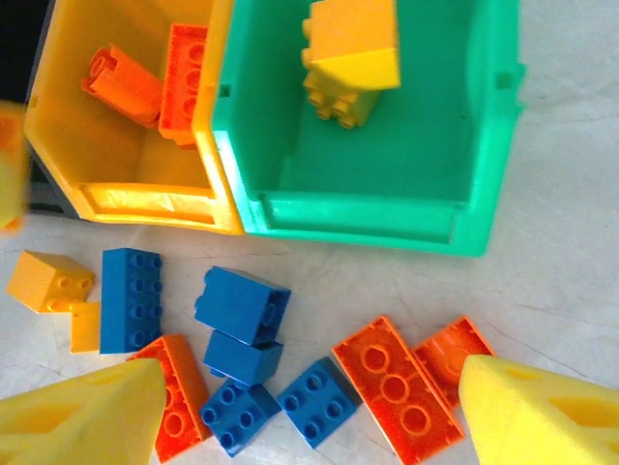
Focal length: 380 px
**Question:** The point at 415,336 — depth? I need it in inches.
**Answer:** 7.9

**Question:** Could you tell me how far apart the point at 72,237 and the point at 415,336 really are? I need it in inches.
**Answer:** 10.4

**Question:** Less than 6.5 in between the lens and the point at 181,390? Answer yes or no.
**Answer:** no

